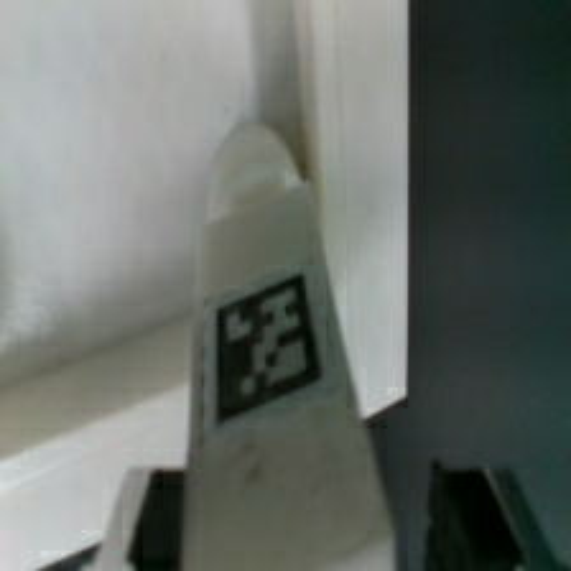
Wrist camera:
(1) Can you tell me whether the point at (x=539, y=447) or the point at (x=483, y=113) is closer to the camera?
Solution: the point at (x=483, y=113)
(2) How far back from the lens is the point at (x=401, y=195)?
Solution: about 0.126 meters
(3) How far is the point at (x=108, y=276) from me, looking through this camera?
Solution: about 0.140 meters
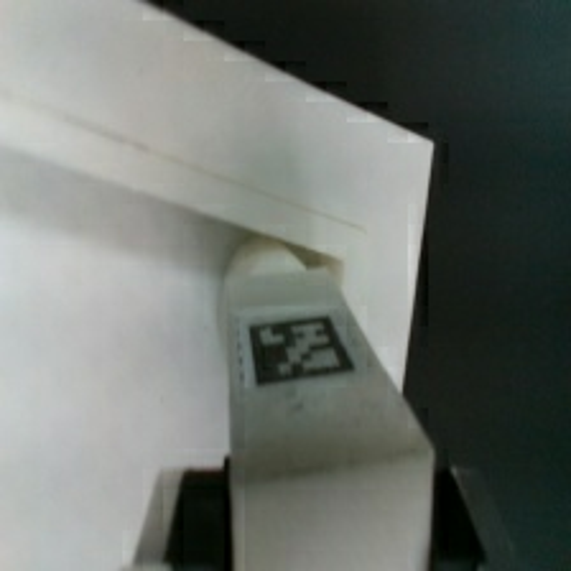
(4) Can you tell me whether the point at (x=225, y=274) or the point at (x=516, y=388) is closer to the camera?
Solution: the point at (x=225, y=274)
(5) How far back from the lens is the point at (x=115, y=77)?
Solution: about 0.109 meters
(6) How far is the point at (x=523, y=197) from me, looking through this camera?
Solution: about 0.179 meters
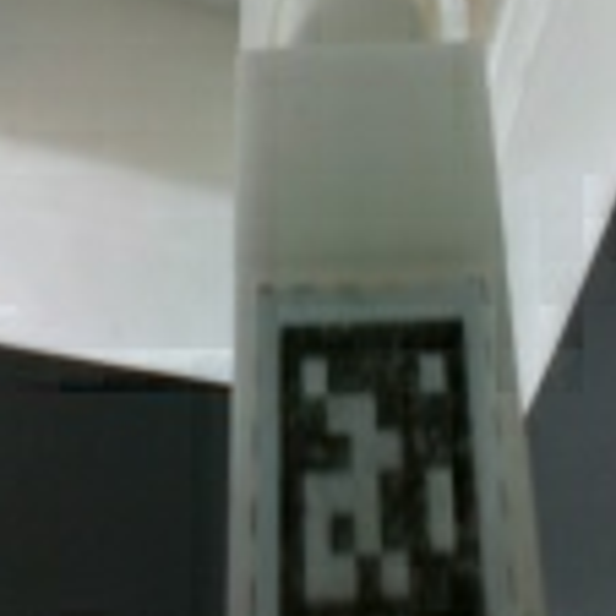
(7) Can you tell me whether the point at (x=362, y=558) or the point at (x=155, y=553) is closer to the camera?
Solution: the point at (x=362, y=558)
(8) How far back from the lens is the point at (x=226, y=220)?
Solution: about 0.137 meters
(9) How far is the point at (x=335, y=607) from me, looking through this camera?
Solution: about 0.071 meters
